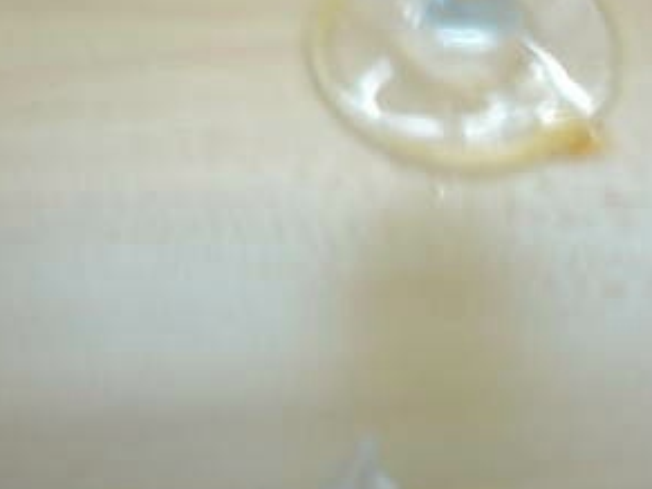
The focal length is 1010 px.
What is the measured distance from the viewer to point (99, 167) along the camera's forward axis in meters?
0.228

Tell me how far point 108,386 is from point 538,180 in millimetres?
100

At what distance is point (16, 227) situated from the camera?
21.9cm

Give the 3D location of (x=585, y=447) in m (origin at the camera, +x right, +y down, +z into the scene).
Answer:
(0.048, 0.037, 0.189)

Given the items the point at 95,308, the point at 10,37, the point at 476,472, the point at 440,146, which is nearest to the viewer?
the point at 476,472

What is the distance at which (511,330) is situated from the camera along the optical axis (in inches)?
7.96

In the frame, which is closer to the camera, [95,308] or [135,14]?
[95,308]

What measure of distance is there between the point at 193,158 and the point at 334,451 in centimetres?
7.6

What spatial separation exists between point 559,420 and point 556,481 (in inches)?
0.46

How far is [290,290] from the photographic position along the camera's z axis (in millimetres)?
209

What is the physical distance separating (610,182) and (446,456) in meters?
0.074

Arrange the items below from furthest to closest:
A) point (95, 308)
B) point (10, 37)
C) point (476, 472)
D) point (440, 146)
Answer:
point (10, 37), point (440, 146), point (95, 308), point (476, 472)

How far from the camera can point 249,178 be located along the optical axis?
225 millimetres

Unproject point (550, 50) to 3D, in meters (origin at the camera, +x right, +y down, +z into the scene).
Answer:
(0.055, -0.047, 0.243)

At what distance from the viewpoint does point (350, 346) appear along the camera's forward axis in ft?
0.660

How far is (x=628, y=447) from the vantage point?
18.8 cm

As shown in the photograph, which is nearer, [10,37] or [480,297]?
[480,297]

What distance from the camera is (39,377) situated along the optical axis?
200 millimetres

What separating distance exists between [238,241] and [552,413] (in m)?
0.073

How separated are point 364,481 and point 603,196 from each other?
0.082m

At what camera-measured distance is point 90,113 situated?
23.7 centimetres

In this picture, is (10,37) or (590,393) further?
(10,37)

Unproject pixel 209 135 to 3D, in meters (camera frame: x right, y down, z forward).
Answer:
(-0.027, -0.025, 0.232)
